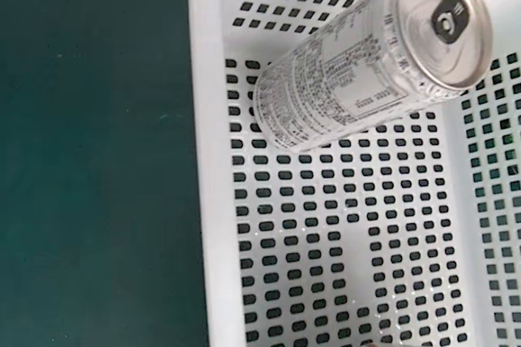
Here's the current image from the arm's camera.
Input: How far are the basket seen at (444, 230) and the silver can seen at (401, 51) from each other? Tell me briefly.
Output: I get 20.0 centimeters.
Input: Tell me how wide the silver can seen at (401, 51) is. Tell me briefly.
Output: Looks like 4.8 centimeters.
Input: Does the silver can seen at (401, 51) or the basket seen at (444, 230) sit farther from the camera? Tell me briefly.
Output: The basket, it's more distant.
